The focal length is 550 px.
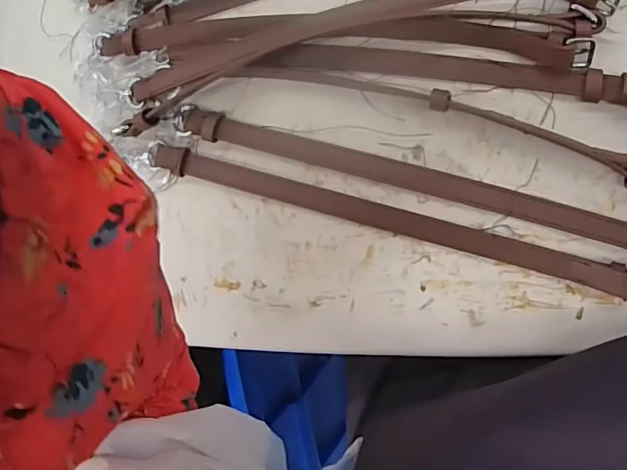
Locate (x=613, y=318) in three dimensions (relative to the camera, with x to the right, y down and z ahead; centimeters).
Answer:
(17.6, 5.1, 28.9)

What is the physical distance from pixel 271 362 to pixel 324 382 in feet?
0.488

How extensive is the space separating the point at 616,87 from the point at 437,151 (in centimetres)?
11.3

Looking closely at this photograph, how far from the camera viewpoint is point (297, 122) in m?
0.354

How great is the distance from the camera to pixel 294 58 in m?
0.341

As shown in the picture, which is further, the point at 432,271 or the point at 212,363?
the point at 212,363

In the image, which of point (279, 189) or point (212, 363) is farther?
point (212, 363)

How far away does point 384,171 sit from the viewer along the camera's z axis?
0.335 metres

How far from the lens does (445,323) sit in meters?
0.328

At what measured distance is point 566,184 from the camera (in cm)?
29.4

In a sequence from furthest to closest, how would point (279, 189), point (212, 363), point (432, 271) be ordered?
point (212, 363), point (279, 189), point (432, 271)

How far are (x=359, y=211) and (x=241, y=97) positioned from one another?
112 millimetres

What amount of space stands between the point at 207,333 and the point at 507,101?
25.9cm

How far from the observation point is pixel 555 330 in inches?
11.96

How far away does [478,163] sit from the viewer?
1.025ft

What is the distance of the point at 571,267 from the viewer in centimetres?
28.9

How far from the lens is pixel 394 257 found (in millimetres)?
338

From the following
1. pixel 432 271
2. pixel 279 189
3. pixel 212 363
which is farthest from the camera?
pixel 212 363

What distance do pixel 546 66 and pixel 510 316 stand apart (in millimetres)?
152

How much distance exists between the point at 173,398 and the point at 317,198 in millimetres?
168

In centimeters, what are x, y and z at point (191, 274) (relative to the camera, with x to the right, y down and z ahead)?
(-9.0, 2.8, 39.4)

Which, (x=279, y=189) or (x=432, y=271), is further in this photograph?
(x=279, y=189)

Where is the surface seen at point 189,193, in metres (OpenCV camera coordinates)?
(-0.091, -0.029, 0.390)
